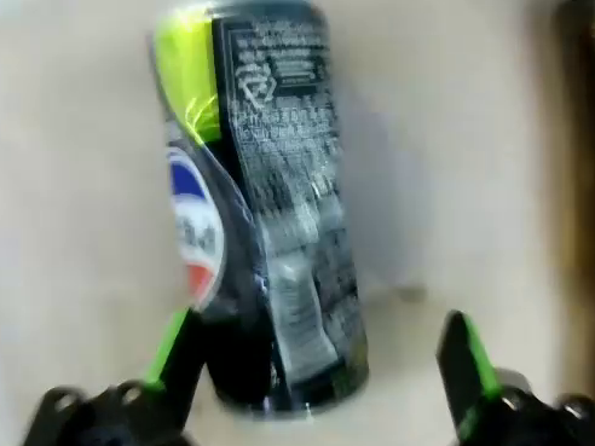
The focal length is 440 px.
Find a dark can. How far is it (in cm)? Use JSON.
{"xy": [241, 61], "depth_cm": 9.8}
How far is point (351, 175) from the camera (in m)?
0.151
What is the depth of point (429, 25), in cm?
14.2
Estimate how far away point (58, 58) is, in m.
0.141
